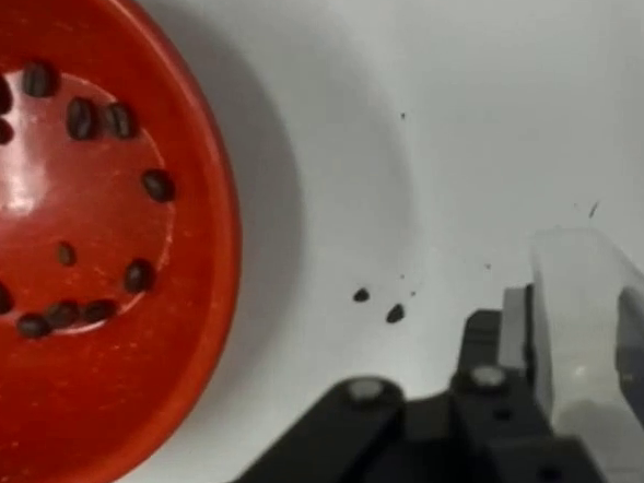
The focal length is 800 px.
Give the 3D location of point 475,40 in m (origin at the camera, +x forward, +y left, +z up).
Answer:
(0.246, -0.048, 0.063)

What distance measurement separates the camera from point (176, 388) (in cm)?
22.7

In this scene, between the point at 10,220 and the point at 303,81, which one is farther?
the point at 10,220

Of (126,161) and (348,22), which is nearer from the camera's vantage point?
(348,22)

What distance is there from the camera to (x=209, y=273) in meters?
0.233

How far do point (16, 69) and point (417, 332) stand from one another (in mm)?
156

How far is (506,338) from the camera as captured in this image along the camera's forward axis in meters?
0.147

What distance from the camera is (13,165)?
28.5 centimetres

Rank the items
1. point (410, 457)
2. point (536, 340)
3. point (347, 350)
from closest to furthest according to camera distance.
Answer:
point (410, 457) → point (536, 340) → point (347, 350)

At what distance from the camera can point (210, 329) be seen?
0.726ft

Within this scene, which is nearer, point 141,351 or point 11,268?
point 141,351

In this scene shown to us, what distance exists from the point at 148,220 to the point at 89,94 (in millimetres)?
44

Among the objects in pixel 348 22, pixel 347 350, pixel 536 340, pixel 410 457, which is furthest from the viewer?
pixel 347 350

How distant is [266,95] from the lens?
0.263 m

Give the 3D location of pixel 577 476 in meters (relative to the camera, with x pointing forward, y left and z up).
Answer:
(0.093, -0.031, -0.028)

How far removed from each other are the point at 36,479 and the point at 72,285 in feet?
0.226

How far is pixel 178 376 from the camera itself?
0.229 meters

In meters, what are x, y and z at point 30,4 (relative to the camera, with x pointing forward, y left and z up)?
(0.244, 0.082, 0.067)

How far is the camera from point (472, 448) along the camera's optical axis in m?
0.108

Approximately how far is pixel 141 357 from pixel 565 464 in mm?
191

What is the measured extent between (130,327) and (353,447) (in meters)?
0.185

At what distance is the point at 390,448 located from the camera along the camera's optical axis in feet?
0.361

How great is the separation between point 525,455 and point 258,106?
186mm
